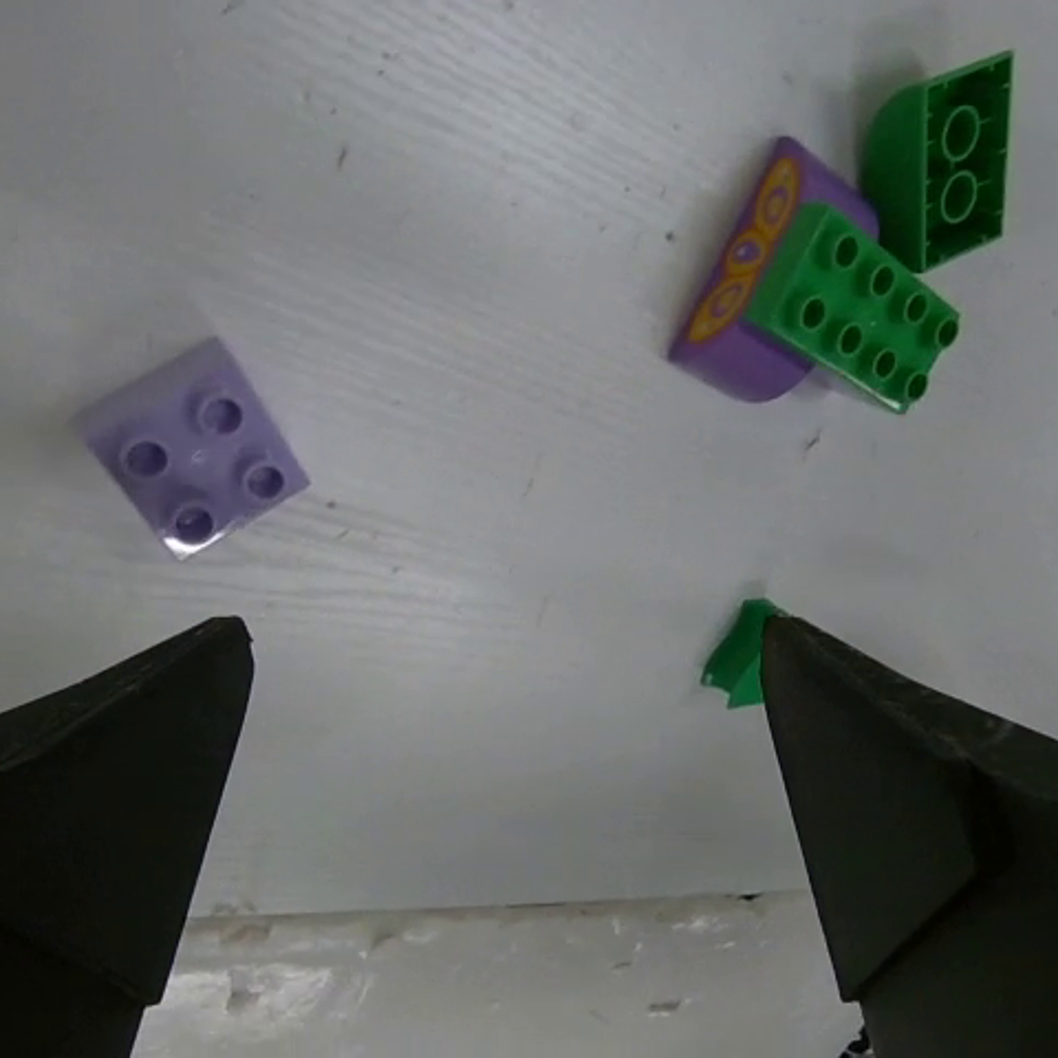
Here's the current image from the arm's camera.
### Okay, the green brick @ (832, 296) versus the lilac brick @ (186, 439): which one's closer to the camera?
lilac brick

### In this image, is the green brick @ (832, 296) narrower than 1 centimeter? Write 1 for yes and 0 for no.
0

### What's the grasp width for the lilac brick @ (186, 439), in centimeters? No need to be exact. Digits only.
3

